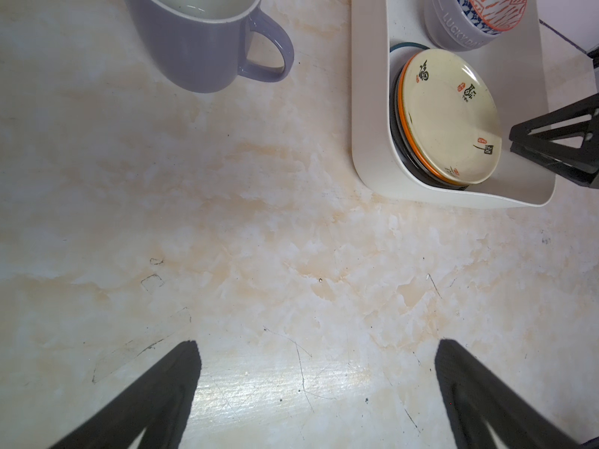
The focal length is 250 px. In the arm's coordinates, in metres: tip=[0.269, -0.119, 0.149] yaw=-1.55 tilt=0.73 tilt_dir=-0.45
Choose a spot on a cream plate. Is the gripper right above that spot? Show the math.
Cream plate: at (450, 108)
Spot straight below the gripper: (251, 304)
Error right in the picture ~ 0.228 m
Error up in the picture ~ 0.209 m
Picture right, in the arm's axes = (cos(yaw), sin(yaw)) = (cos(-1.55), sin(-1.55)) = (0.021, -1.000)
Picture up, in the arm's axes = (-sin(yaw), cos(yaw)) = (1.000, 0.021)
Move = error right * picture right + error up * picture up = 0.228 * (0.021, -1.000) + 0.209 * (1.000, 0.021) = (0.214, -0.224) m
Goal = tip + move = (0.269, -0.119) + (0.214, -0.224) = (0.483, -0.343) m
Length of the move = sqrt(0.214**2 + (-0.224)**2) = 0.310 m
Lined up (within 0.02 m)? 0.310 >= 0.02, so no
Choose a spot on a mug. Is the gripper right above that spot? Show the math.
Mug: at (197, 42)
Spot straight below the gripper: (251, 304)
Error right in the picture ~ -0.053 m
Error up in the picture ~ 0.166 m
Picture right, in the arm's axes = (cos(yaw), sin(yaw)) = (cos(-1.55), sin(-1.55)) = (0.021, -1.000)
Picture up, in the arm's axes = (-sin(yaw), cos(yaw)) = (1.000, 0.021)
Move = error right * picture right + error up * picture up = -0.053 * (0.021, -1.000) + 0.166 * (1.000, 0.021) = (0.165, 0.056) m
Goal = tip + move = (0.269, -0.119) + (0.165, 0.056) = (0.434, -0.063) m
Length of the move = sqrt(0.165**2 + 0.056**2) = 0.174 m
Lined up (within 0.02 m)? 0.174 >= 0.02, so no
